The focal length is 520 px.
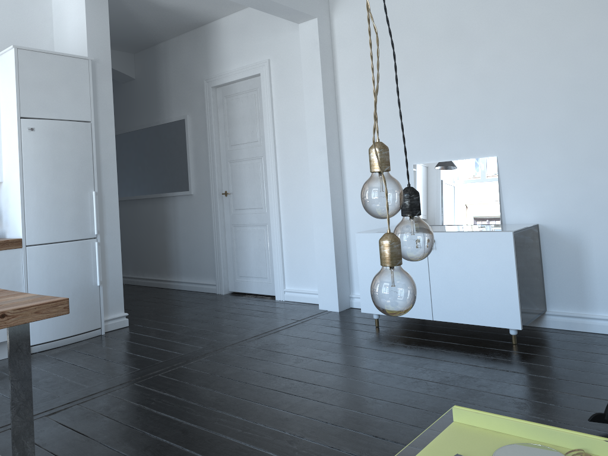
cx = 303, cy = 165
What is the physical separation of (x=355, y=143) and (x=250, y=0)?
1.53 meters

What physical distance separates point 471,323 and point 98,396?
2350 millimetres

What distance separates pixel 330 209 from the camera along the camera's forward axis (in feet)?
15.3

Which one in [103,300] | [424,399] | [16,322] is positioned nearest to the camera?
[16,322]

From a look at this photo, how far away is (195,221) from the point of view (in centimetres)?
621

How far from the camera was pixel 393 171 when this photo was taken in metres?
4.49

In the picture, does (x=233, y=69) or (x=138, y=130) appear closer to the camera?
(x=233, y=69)

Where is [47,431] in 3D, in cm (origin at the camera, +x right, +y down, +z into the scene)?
(-125, 130, 255)

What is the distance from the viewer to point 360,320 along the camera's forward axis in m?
4.28

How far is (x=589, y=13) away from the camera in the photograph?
3510 mm

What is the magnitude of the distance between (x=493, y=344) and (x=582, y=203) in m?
1.13

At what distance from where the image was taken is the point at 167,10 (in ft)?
18.2

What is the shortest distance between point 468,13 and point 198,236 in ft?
12.7

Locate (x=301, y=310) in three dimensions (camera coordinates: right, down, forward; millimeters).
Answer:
(-24, 1326, 4776)

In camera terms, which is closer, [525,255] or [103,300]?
[103,300]

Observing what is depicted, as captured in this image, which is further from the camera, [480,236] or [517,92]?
[517,92]

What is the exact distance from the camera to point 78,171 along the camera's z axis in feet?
14.3

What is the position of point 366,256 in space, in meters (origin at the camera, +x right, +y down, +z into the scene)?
(0.47, 0.70, 4.00)

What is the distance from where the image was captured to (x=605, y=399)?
8.05ft

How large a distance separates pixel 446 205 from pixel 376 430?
2173mm

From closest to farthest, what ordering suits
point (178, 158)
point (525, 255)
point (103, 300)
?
1. point (103, 300)
2. point (178, 158)
3. point (525, 255)

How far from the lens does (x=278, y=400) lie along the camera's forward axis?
273 centimetres

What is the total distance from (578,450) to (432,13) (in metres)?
7.36
